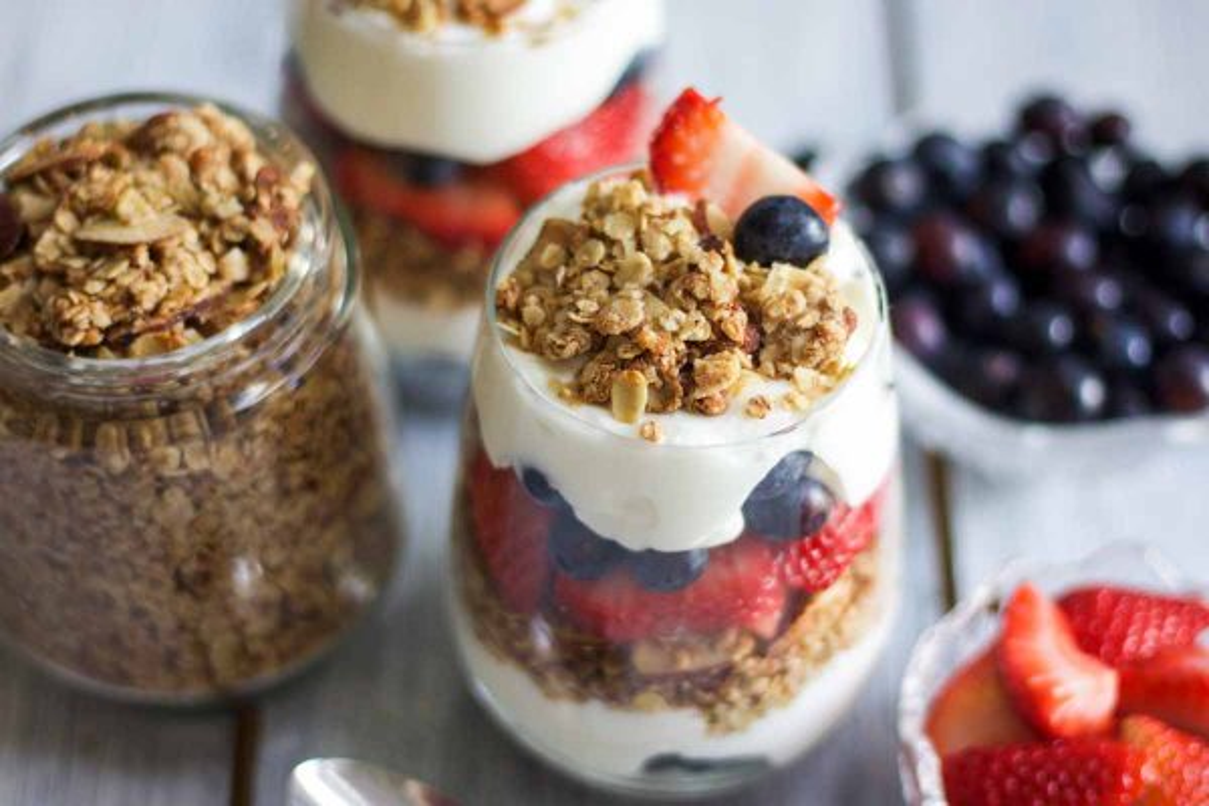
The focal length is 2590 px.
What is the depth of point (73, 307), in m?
0.446
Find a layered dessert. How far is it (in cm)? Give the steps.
Location: (676, 466)
Opposite edges: (651, 792), (706, 103)
Apparent size = √((706 − 651)² + (792 − 103)²) = 691 px
Real size ≈ 12.0 cm
Distance = focal length × real size ÷ apparent size = 2590 × 12.0 ÷ 691 = 45.0 cm
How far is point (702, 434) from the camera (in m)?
0.430
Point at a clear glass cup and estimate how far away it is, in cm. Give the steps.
Location: (637, 639)
Opposite edges: (462, 482), (867, 676)
Apparent size = √((867 − 462)² + (676 − 482)²) = 449 px
Real size ≈ 8.0 cm
Distance = focal length × real size ÷ apparent size = 2590 × 8.0 ÷ 449 = 46.1 cm
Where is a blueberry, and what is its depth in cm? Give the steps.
Location: (780, 232)
Opposite edges: (736, 230), (829, 232)
Apparent size = √((829 − 736)² + (232 − 230)²) = 93 px
Real size ≈ 1.6 cm
Distance = focal length × real size ÷ apparent size = 2590 × 1.6 ÷ 93 = 44.6 cm
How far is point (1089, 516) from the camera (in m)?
0.574
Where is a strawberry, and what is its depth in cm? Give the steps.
Location: (686, 607)
Opposite edges: (567, 611), (782, 587)
Apparent size = √((782 − 567)² + (611 − 587)²) = 216 px
Real size ≈ 3.8 cm
Distance = focal length × real size ÷ apparent size = 2590 × 3.8 ÷ 216 = 45.6 cm
